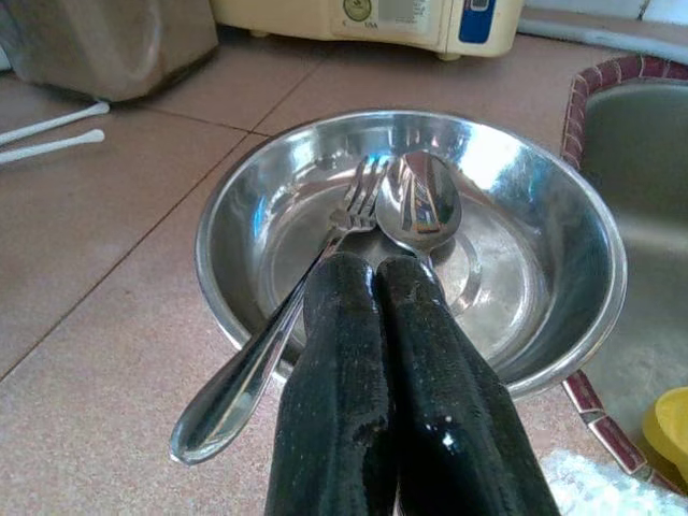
I'd like the distance from the camera to the spot at (318,51). Report lengths in centimeters. Round it. Format: JSON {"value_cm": 34}
How far do you reckon the spot at (189,189) is from the spoon at (420,206)? Report lengths in centimeters. Round it. Format: JSON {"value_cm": 13}
what depth is the spot at (189,189) at
Report lengths in centimeters. Round it. Format: JSON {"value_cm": 24}
Depth of the spoon at (420,206) from the viewer? Report lengths in centimeters. Round it. Format: JSON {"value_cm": 19}
Along the viewing direction, how far away is the spot at (545,176)? Report lengths in centimeters. Round it. Format: JSON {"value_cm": 19}
